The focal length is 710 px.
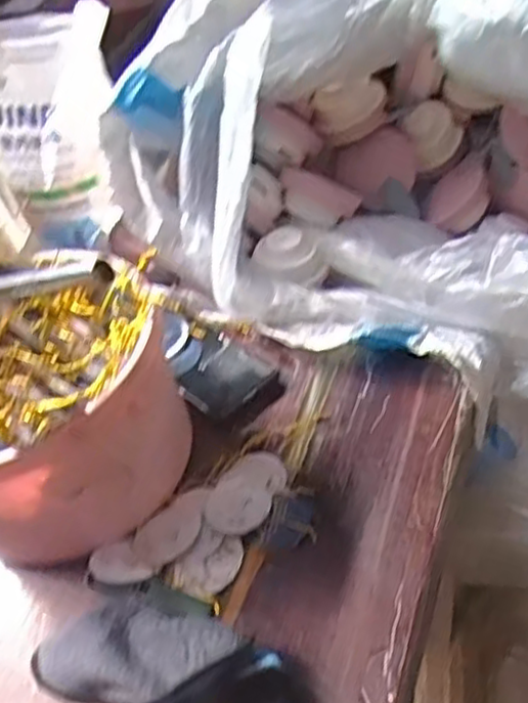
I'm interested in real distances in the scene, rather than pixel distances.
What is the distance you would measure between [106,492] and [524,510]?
31.4 centimetres

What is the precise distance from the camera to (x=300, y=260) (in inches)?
28.22

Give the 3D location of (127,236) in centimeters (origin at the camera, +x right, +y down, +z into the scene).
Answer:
(-13.4, -11.0, 76.5)

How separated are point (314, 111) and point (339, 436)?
38.1 centimetres

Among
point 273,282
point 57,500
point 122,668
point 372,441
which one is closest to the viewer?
point 122,668

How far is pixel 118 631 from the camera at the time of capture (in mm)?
443

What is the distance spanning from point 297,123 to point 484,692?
588 millimetres

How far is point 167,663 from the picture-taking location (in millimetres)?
420

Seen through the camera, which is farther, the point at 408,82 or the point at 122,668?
the point at 408,82

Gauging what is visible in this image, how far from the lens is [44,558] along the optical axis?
52.3cm

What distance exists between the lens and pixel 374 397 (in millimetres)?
585

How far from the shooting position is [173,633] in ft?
1.425

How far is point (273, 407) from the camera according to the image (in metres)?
0.603

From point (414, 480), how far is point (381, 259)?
232mm

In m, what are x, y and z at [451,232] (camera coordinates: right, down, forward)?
(0.206, -0.126, 0.784)

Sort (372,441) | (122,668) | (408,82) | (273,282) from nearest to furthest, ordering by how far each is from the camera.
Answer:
1. (122,668)
2. (372,441)
3. (273,282)
4. (408,82)

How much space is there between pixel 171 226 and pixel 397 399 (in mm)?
267

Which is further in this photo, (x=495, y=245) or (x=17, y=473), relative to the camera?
(x=495, y=245)

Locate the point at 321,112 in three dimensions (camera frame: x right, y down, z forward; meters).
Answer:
(0.064, -0.241, 0.782)

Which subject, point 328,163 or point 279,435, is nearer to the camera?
point 279,435

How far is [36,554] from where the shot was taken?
0.520 m

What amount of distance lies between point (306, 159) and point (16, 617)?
537 millimetres

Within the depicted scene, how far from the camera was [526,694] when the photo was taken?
1.843ft
